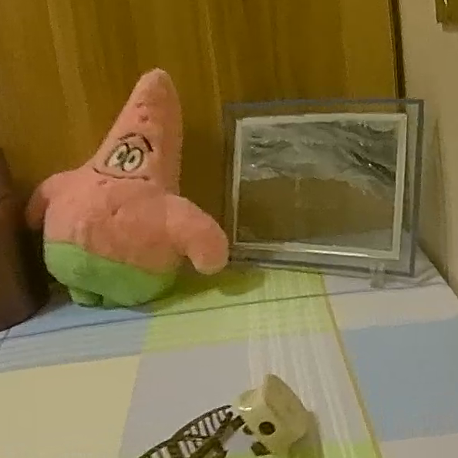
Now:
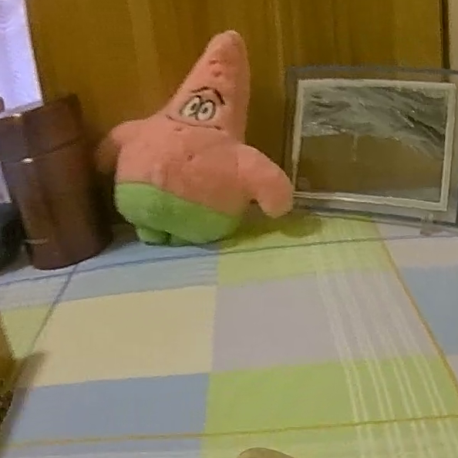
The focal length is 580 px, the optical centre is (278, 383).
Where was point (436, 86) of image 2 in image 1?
[385, 118]
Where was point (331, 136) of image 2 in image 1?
[271, 180]
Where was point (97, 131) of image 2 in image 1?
[27, 184]
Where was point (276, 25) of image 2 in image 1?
[211, 59]
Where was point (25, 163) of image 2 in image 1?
out of view
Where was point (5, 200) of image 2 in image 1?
out of view
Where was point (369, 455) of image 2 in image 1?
out of view
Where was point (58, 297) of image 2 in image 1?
out of view
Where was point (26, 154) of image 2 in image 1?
out of view
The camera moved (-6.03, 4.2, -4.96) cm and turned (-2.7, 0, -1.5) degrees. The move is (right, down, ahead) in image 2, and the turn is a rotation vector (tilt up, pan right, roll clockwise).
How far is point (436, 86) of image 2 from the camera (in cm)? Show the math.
Same point in image 1: (385, 118)
Lens distortion: too large to triangulate
Depth by eye ≈ 53.7 cm
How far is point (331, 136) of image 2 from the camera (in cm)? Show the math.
Same point in image 1: (271, 180)
Lens distortion: too large to triangulate
Depth by eye ≈ 61.0 cm
